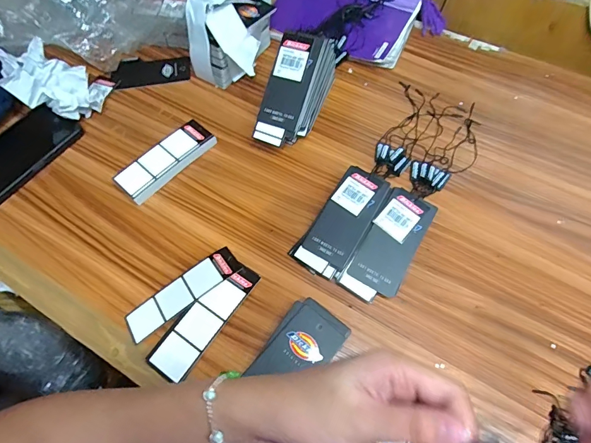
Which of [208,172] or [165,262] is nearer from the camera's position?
[165,262]

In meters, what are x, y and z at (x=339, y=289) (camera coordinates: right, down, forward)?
(0.044, 0.068, 0.383)

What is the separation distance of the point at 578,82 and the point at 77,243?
0.66 meters

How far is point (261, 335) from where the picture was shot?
36.5 centimetres

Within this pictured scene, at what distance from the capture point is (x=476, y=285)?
0.39 m

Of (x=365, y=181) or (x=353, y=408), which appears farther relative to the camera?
(x=365, y=181)

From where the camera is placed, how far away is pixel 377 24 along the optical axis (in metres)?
0.55

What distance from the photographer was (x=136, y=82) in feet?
1.77

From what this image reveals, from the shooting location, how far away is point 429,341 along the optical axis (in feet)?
1.19

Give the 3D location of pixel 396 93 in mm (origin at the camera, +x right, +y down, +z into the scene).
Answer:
(135, -172, 513)

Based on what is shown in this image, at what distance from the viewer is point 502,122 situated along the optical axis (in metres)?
0.49

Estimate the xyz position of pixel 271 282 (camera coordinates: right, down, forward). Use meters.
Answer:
(-0.025, 0.062, 0.388)

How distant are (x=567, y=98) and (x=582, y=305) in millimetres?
281

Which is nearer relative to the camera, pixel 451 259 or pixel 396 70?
pixel 451 259

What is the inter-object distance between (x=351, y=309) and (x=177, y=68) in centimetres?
41.4

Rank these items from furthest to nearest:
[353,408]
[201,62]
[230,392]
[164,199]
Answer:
[201,62], [164,199], [230,392], [353,408]

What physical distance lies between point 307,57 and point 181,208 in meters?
0.22

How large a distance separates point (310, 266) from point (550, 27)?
1.543 ft

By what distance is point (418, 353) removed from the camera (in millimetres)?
357

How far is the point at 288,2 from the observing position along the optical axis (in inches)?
23.15

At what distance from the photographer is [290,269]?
1.295ft

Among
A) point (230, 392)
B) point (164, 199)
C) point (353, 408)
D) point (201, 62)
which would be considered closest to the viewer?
point (353, 408)

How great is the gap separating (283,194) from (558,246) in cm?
29.6
